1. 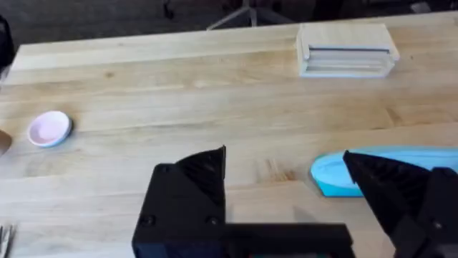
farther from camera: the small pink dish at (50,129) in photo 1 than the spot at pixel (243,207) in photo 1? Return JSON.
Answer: {"answer": true}
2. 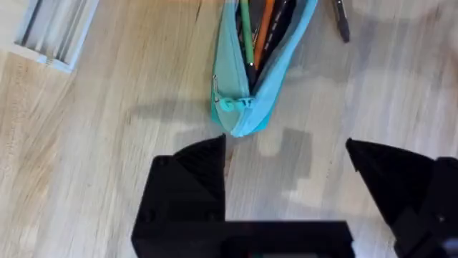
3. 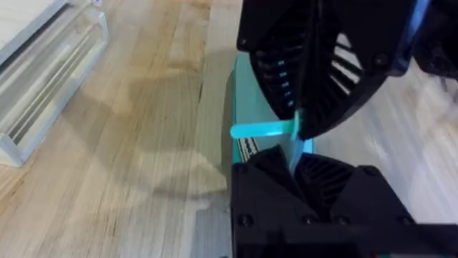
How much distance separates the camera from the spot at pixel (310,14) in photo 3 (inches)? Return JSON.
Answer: {"answer_in": 5.3}
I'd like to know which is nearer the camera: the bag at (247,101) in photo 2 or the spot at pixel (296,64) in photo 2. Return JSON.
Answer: {"answer": "bag at (247,101) in photo 2"}
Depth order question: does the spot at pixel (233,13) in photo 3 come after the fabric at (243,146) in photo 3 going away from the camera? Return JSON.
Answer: {"answer": true}
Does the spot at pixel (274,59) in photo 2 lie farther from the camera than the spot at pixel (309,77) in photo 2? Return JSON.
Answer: {"answer": false}
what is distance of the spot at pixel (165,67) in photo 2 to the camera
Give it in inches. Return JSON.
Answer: {"answer_in": 14.1}
